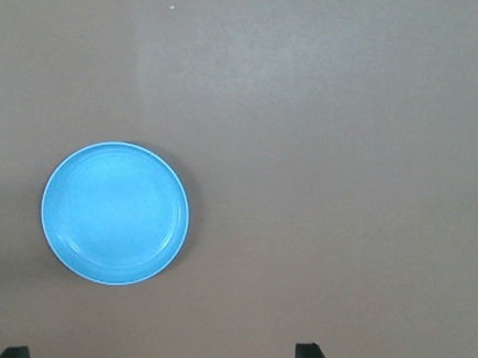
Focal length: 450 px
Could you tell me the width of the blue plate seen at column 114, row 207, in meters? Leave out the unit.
0.198
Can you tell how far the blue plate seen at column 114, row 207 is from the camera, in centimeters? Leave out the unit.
61.9
